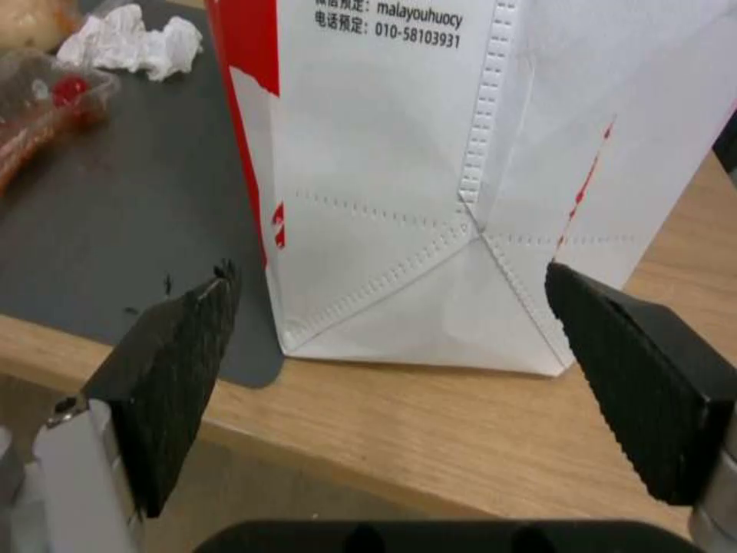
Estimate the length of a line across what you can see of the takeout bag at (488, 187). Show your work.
True span ≈ 22.4 cm
Endpoints: (249, 187), (683, 187)
Apparent span = 683 - 249 = 434 px
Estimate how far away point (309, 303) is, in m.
0.224
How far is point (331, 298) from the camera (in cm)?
21.9
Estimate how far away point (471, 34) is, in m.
0.146
